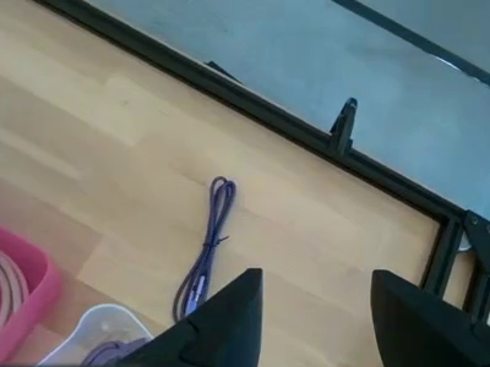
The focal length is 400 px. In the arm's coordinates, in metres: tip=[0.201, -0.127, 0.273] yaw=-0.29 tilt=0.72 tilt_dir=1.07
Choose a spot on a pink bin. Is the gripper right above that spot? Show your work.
Pink bin: at (36, 311)
Where the gripper would land: (237, 336)
Offset right in the image ≈ -0.172 m
Offset up in the image ≈ 0.016 m
Image right, in the arm's axes = (cos(yaw), sin(yaw)) = (cos(-0.29), sin(-0.29)) = (0.958, -0.286)
Image up, in the arm's axes = (-sin(yaw), cos(yaw)) = (0.286, 0.958)
Move = offset right * image right + offset up * image up = -0.172 * (0.958, -0.286) + 0.016 * (0.286, 0.958) = (-0.160, 0.065) m
Target = tip + move = (0.201, -0.127) + (-0.160, 0.065) = (0.041, -0.062) m
Length of the move = sqrt((-0.160)^2 + 0.065^2) = 0.173 m
Lined up (within 0.02 m)? 0.173 >= 0.02, so no
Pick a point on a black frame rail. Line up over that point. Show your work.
Black frame rail: at (330, 144)
Where the gripper would land: (237, 336)
Offset right in the image ≈ 0.091 m
Offset up in the image ≈ 0.208 m
Image right, in the arm's axes = (cos(yaw), sin(yaw)) = (cos(-0.29), sin(-0.29)) = (0.958, -0.286)
Image up, in the arm's axes = (-sin(yaw), cos(yaw)) = (0.286, 0.958)
Move = offset right * image right + offset up * image up = 0.091 * (0.958, -0.286) + 0.208 * (0.286, 0.958) = (0.147, 0.173) m
Target = tip + move = (0.201, -0.127) + (0.147, 0.173) = (0.348, 0.046) m
Length of the move = sqrt(0.147^2 + 0.173^2) = 0.227 m
Already lined up (within 0.02 m)? 0.227 >= 0.02, so no
